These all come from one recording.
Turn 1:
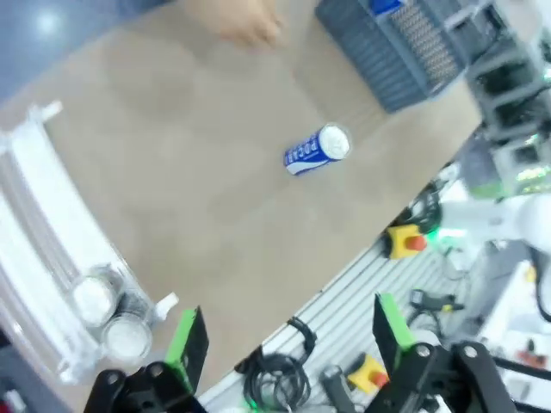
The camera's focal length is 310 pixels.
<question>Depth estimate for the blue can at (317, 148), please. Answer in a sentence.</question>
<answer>It's roughly 42.4 cm from the lens.</answer>
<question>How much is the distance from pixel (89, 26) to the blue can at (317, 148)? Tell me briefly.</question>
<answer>~144.1 cm</answer>
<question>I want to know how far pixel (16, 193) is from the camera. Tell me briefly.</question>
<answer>About 35.4 cm from the camera.</answer>
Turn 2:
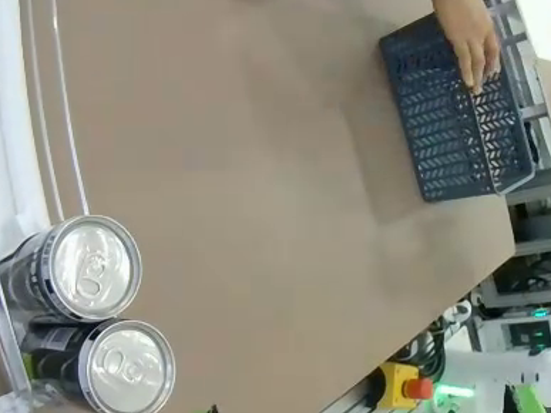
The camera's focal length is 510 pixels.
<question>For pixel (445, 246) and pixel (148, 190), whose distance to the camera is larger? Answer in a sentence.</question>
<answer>Pixel (445, 246) sits farther back.</answer>
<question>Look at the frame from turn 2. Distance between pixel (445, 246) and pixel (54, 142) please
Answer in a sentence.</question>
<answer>The distance is about 63.9 cm.</answer>
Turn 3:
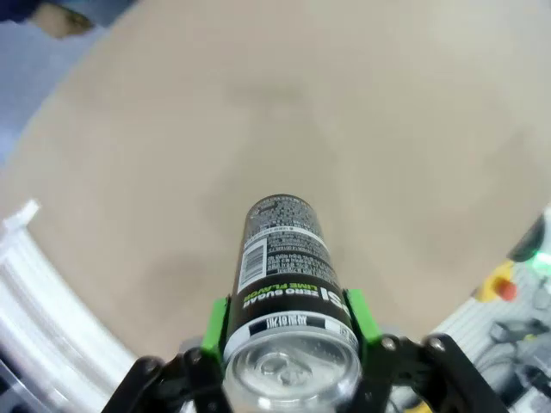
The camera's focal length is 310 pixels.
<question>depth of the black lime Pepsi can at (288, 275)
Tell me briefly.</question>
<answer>Roughly 12.8 cm.</answer>
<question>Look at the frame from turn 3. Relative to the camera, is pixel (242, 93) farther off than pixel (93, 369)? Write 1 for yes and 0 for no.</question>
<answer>0</answer>
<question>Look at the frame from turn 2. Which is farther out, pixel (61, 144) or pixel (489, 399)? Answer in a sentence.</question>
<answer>It's pixel (489, 399).</answer>
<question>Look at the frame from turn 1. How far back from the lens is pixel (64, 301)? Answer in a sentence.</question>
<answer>I'd estimate 37.8 cm.</answer>
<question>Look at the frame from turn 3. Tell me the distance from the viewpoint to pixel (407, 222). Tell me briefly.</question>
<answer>Around 36.8 cm.</answer>
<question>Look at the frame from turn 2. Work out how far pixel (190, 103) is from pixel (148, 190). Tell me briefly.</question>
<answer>Estimated: 10.6 cm.</answer>
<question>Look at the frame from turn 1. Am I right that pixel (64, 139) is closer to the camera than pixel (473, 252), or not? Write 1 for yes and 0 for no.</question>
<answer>1</answer>
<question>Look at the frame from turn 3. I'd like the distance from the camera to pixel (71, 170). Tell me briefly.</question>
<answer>Looks like 32.0 cm.</answer>
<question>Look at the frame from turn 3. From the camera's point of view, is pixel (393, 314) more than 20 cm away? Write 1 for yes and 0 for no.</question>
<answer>1</answer>
